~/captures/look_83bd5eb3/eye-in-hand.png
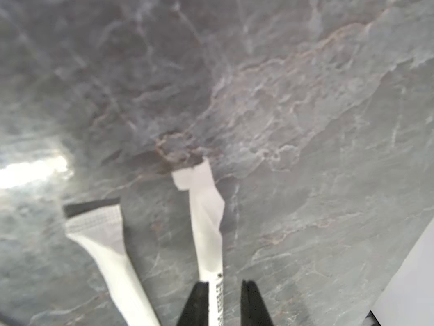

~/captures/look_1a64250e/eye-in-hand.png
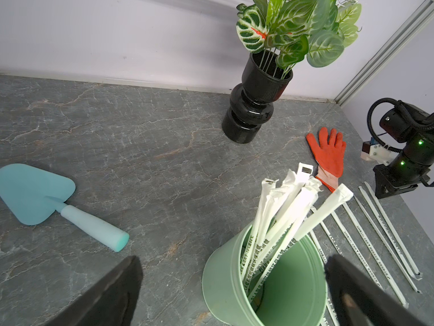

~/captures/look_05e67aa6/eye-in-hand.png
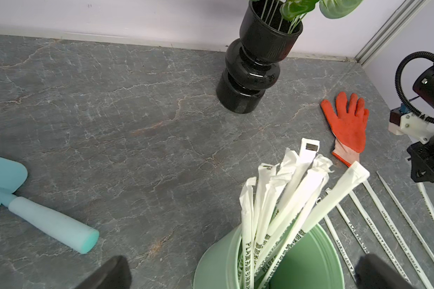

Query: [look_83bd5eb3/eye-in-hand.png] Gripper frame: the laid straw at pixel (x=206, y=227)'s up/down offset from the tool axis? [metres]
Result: 0.024 m up
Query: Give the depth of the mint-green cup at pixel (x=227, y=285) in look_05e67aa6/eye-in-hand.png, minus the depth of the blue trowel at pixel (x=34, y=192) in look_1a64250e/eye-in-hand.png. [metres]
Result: -0.089 m
